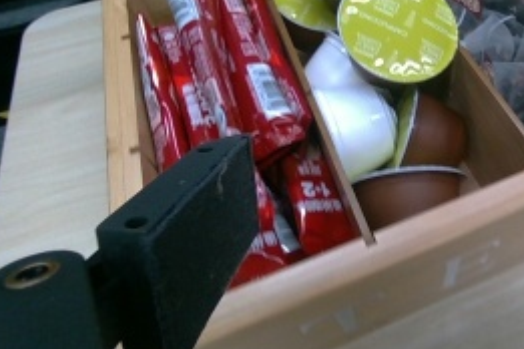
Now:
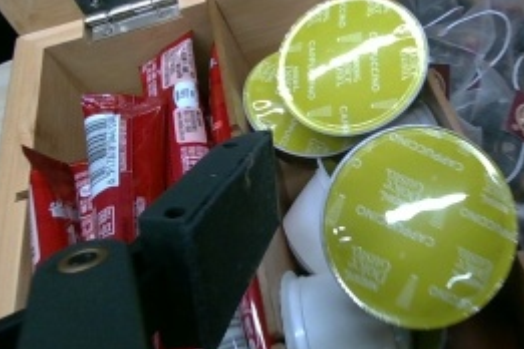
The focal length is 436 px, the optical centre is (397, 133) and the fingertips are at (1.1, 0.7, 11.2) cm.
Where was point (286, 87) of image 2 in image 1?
out of view
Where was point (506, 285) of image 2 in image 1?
[453, 66]
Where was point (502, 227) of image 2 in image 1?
[449, 32]
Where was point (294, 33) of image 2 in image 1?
out of view
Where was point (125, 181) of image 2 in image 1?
[202, 19]
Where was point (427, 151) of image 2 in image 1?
out of view
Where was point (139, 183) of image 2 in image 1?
[210, 22]
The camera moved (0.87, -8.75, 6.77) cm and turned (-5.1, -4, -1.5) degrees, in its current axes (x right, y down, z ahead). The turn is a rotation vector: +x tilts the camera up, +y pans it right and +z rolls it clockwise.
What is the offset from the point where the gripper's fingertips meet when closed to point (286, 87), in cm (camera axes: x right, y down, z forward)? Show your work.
In image 1: out of view, so can't triangulate
Depth by eye ≈ 15.0 cm
Right of the camera = (x - centre x) * depth / focal length = (286 - 397) * 15.0 / 436 = -3.8 cm
Down from the camera = (y - centre y) * depth / focal length = (87 - 133) * 15.0 / 436 = -1.6 cm
From the fingertips = (right, down, depth) - fingertips = (-3.8, -1.6, 15.0) - (1.1, 0.7, 11.2) = (-4.9, -2.3, 3.8) cm
Between the fingers? no
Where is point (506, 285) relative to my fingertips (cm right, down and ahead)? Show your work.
In image 1: (453, 66)
Lens distortion: small
Without the rotation = (453, 66) rotated by (5.1, 4, 1.5) degrees = (488, 27)
Parallax in y = 27 - 285 = -258 px
Pixels from centre = 27 - 133 = -106 px
Depth = (focal length * move down - pixels from centre * move ahead) / parallax = (436 * (-8.75) - (-106) * 6.77) / (-258) = (-3815 - (-717.62)) / (-258) = -3097.38 / (-258) = 12.0 cm
Right of the camera = (x - centre x) * depth / focal length = (506 - 397) * 12.0 / 436 = 3.0 cm
Down from the camera = (y - centre y) * depth / focal length = (285 - 133) * 12.0 / 436 = 4.2 cm
From the fingertips = (right, down, depth) - fingertips = (3.0, 4.2, 12.0) - (1.1, 0.7, 11.2) = (1.9, 3.5, 0.8) cm
Between the fingers? no
